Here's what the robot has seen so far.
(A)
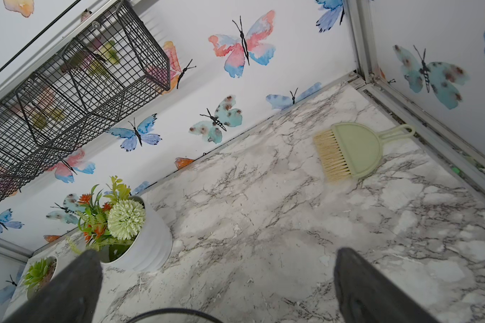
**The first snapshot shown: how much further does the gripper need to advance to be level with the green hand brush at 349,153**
12.3in

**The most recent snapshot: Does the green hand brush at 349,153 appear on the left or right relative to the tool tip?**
right

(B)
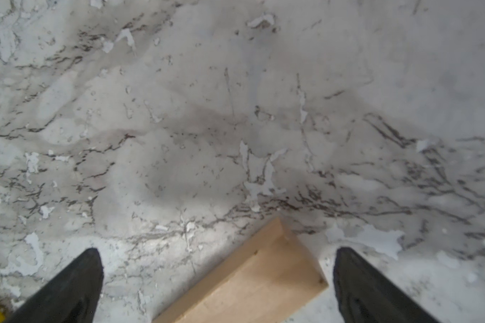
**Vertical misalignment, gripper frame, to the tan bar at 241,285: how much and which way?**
down 0.6in

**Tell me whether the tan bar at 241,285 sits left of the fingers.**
no

